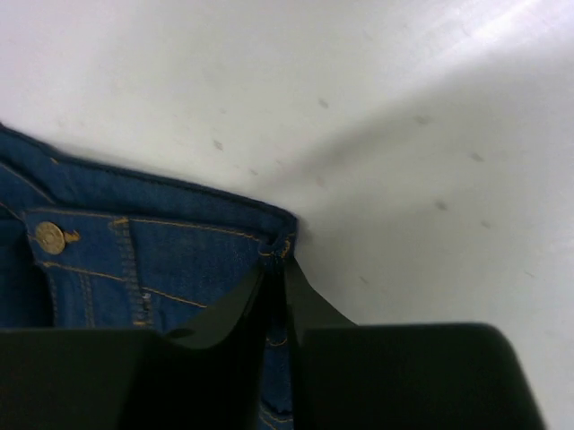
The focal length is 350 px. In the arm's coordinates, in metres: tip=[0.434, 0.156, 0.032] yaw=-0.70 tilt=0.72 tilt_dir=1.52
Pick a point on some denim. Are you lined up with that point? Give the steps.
Denim: pixel (158, 246)
Going straight down, the gripper lands at: (282, 259)
Error right in the image ≈ -0.062 m
Error up in the image ≈ 0.000 m
Image right, in the arm's axes = (cos(yaw), sin(yaw)) = (cos(-0.70), sin(-0.70)) = (0.765, -0.644)
Image up, in the arm's axes = (-sin(yaw), cos(yaw)) = (0.644, 0.765)
Move = error right × image right + error up × image up = -0.062 × (0.765, -0.644) + 0.000 × (0.644, 0.765) = (-0.047, 0.040) m
New position = tip + move = (0.434, 0.156) + (-0.047, 0.040) = (0.387, 0.196) m
Length of the move = √((-0.047)² + 0.040²) = 0.062 m
Lined up (within 0.02 m)? 0.062 ≥ 0.02, so no
